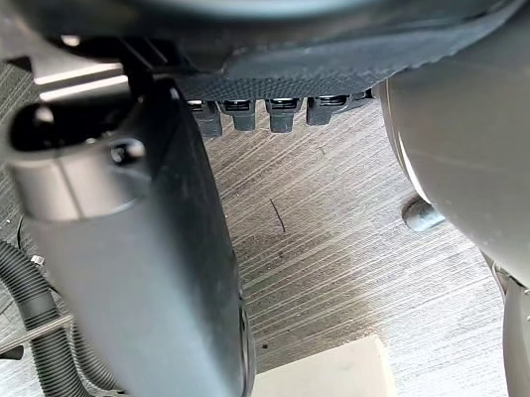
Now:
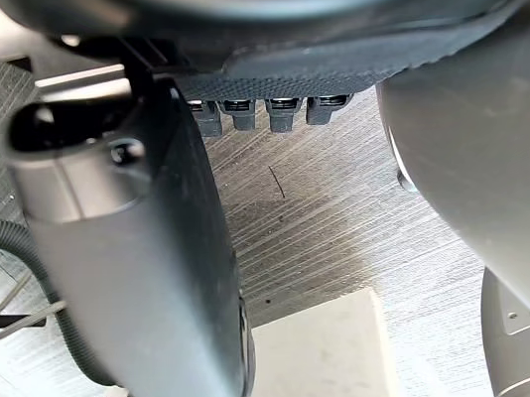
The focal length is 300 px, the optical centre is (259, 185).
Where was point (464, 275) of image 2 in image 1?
[476, 324]
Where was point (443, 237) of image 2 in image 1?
[451, 282]
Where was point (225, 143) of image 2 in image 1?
[227, 173]
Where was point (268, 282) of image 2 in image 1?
[266, 324]
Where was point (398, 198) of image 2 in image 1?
[403, 238]
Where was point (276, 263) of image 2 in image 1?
[275, 303]
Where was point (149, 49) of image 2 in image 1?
on the gripper
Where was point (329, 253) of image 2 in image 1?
[330, 294]
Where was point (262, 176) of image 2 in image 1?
[263, 208]
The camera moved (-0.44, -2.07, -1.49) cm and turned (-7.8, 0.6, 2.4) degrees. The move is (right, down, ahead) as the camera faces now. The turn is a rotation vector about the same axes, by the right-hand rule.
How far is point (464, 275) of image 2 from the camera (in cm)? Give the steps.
Same point in image 1: (476, 324)
Lens distortion: small
Without the rotation = (476, 324) rotated by (7.8, -0.6, -2.4) degrees = (465, 268)
Disparity in y = 268 - 275 = -7 px, too small to triangulate
Estimated depth ~ 73.3 cm
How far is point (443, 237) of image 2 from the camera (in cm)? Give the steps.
Same point in image 1: (451, 282)
Lens distortion: small
Without the rotation = (451, 282) rotated by (7.8, -0.6, -2.4) degrees = (444, 230)
Disparity in y = 230 - 237 = -7 px, too small to triangulate
Estimated depth ~ 70.7 cm
